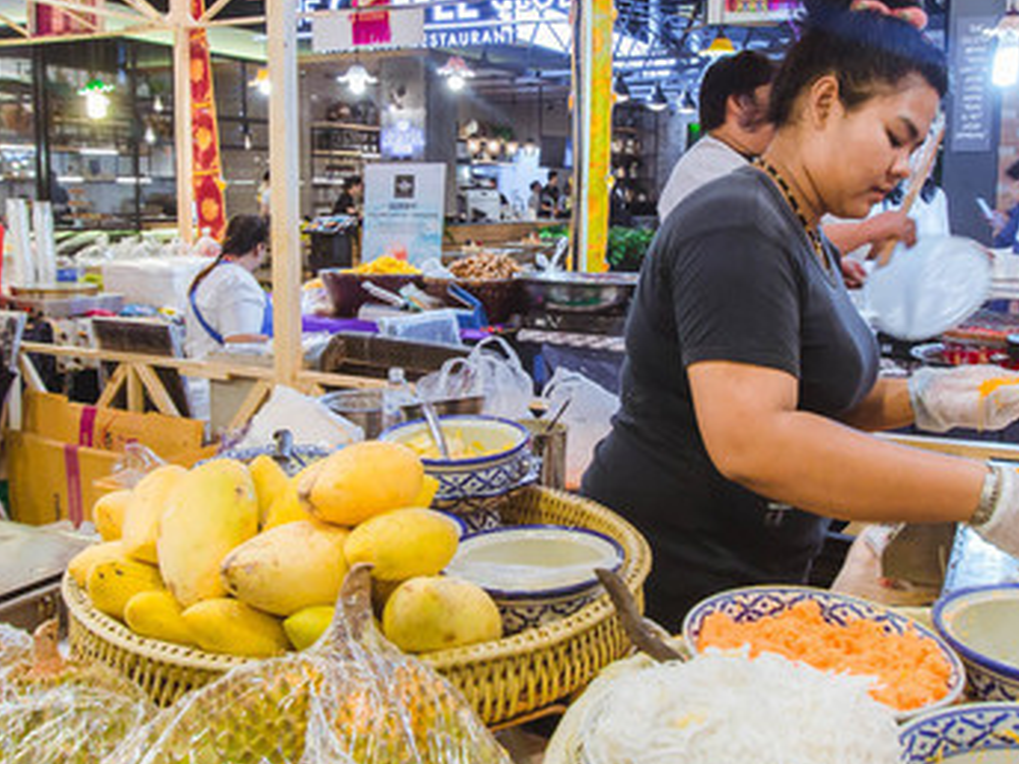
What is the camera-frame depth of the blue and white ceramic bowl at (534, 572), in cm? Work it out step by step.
Opposite edges: (445, 571), (624, 558)
Actual size across the view ≈ 22.7 cm
Apparent size = √((624 − 445)² + (571 − 558)²) = 179 px
Focal length ≈ 980 px
Distance = focal length × actual size / apparent size = 980 × 22.7 / 179 = 124.3 cm
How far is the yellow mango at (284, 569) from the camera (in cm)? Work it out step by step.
Opposite edges: (221, 569), (348, 569)
Actual size across the view ≈ 13.2 cm
Apparent size = 348 − 221 = 127 px
Distance = focal length × actual size / apparent size = 980 × 13.2 / 127 = 101.9 cm
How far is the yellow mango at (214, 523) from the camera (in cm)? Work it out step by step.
Opposite edges: (242, 462), (172, 594)
Actual size across the view ≈ 16.9 cm
Apparent size = √((242 − 172)² + (594 − 462)²) = 149 px
Distance = focal length × actual size / apparent size = 980 × 16.9 / 149 = 111.2 cm
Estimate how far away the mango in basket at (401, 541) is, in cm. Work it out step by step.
Opposite edges: (344, 557), (460, 533)
Actual size across the view ≈ 12.6 cm
Apparent size = √((460 − 344)² + (557 − 533)²) = 118 px
Distance = focal length × actual size / apparent size = 980 × 12.6 / 118 = 104.6 cm
